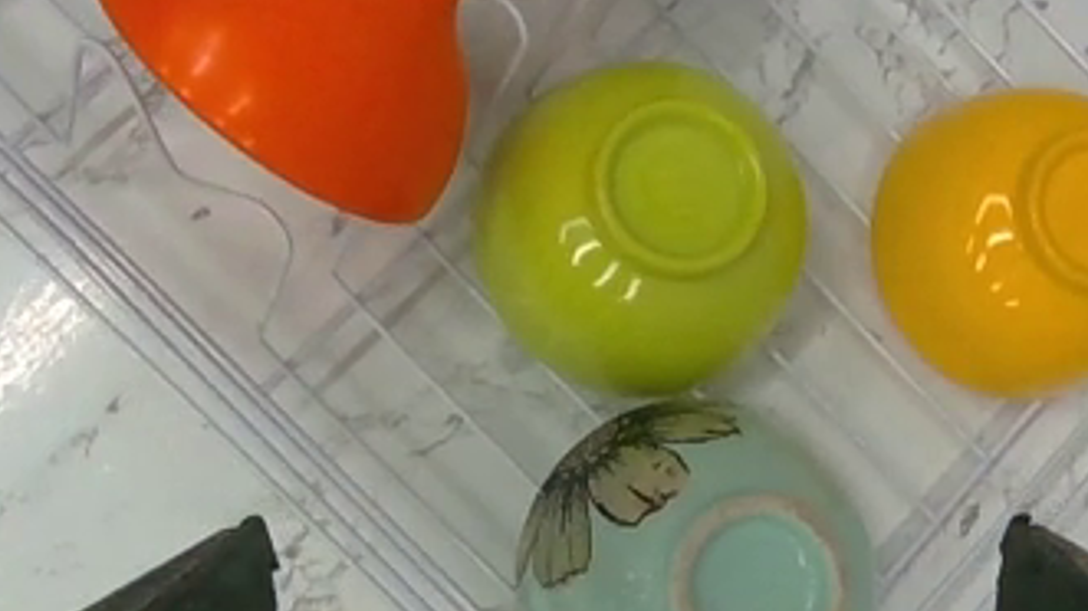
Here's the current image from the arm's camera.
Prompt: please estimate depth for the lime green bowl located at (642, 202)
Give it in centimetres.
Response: ~37.6 cm

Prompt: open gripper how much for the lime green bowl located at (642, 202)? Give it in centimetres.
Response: ~10.0 cm

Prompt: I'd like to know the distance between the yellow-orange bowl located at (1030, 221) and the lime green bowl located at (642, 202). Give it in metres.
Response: ~0.124 m

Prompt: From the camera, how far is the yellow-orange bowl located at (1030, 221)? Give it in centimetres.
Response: ~40.1 cm

